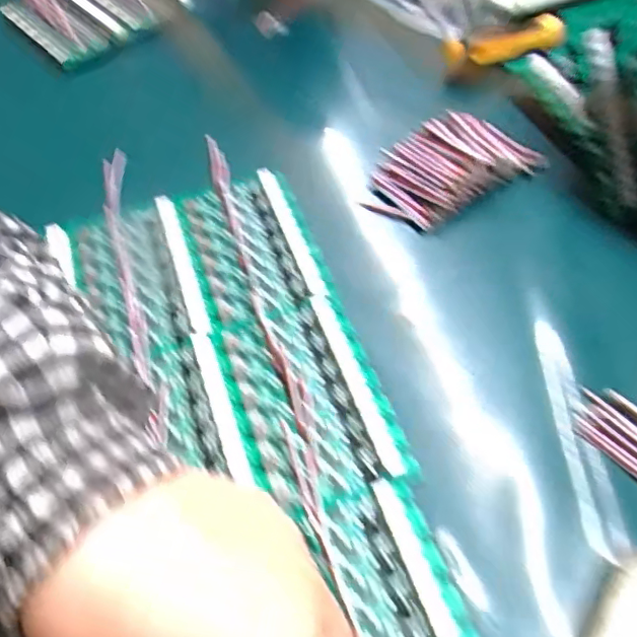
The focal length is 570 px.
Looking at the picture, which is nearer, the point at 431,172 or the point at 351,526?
the point at 351,526

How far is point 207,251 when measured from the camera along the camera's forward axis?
0.32m

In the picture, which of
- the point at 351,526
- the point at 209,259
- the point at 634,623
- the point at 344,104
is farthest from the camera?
the point at 344,104

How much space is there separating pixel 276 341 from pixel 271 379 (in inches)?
0.85

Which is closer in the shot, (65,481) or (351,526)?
(65,481)

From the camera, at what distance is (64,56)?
418mm

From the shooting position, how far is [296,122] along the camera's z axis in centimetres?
63.8

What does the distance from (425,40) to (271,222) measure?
0.23 meters

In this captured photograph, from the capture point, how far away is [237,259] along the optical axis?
0.32 metres

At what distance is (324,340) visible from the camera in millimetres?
285

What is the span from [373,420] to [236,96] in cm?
51.2

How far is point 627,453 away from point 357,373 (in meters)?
0.12

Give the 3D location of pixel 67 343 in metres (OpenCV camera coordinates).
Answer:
(-0.076, 0.008, 0.173)

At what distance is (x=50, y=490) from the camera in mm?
153

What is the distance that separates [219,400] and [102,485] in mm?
114

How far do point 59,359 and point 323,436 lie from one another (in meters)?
0.13

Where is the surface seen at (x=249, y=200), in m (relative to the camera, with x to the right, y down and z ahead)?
(-0.042, -0.071, 0.340)

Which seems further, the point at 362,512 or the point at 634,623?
the point at 362,512

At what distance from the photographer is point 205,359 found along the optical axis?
0.28 m

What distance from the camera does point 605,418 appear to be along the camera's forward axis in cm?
25.5

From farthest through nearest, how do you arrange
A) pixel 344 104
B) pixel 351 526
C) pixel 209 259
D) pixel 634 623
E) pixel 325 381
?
pixel 344 104, pixel 209 259, pixel 325 381, pixel 351 526, pixel 634 623

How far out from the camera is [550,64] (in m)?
0.36

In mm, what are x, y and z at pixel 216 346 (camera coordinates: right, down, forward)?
(-52, 14, 288)
